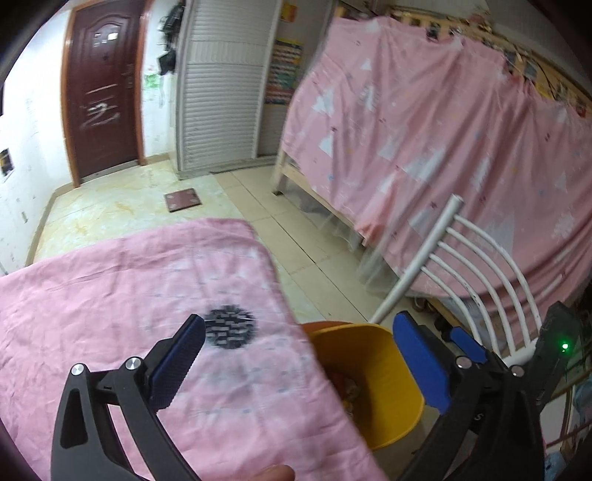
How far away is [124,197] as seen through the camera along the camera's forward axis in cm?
147.4

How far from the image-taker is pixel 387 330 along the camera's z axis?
1.181 feet

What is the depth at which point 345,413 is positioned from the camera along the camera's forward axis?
167 millimetres

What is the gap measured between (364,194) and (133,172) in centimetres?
217.3

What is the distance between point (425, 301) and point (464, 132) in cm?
99.1

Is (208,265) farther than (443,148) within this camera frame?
No

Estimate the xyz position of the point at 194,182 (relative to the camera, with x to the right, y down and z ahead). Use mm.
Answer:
(-900, -609, 1777)

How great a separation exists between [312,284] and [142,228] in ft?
3.886

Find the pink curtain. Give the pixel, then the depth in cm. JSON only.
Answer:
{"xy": [426, 141], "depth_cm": 85.8}

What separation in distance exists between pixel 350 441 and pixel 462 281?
389 mm

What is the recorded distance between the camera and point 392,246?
1087mm

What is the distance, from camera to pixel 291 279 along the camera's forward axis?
1.240 meters

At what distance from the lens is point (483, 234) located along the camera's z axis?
0.333m

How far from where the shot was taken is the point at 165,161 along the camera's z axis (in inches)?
78.97

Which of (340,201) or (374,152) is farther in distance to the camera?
(340,201)

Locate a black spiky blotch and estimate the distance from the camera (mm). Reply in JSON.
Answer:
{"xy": [230, 328], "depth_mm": 204}

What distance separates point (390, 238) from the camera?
1.082 m

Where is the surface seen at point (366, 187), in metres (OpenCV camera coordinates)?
(0.380, -0.357, 1.177)

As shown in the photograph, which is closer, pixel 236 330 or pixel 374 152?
pixel 236 330
